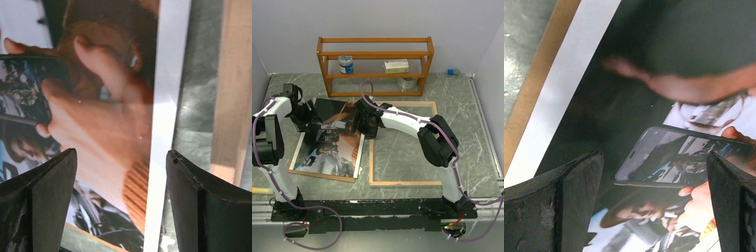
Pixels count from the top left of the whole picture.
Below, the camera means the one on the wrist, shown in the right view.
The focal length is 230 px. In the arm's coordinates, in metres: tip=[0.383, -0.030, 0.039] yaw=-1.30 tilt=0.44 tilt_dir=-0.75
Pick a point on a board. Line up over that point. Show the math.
Board: pixel (522, 105)
Spot straight below the gripper: (641, 130)
Error right in the picture ≈ -0.069 m
Error up in the picture ≈ 0.037 m
Picture right, in the arm's axes = (cos(yaw), sin(yaw)) = (cos(-1.30), sin(-1.30)) = (0.267, -0.964)
Picture up, in the arm's axes = (-sin(yaw), cos(yaw)) = (0.964, 0.267)
Move = error right × picture right + error up × picture up = -0.069 × (0.267, -0.964) + 0.037 × (0.964, 0.267) = (0.017, 0.076) m
Goal = tip + move = (0.383, -0.030) + (0.017, 0.076) = (0.400, 0.046) m
Length of the move = √(0.017² + 0.076²) = 0.078 m
Already lined up (within 0.02 m)? 0.078 ≥ 0.02, so no
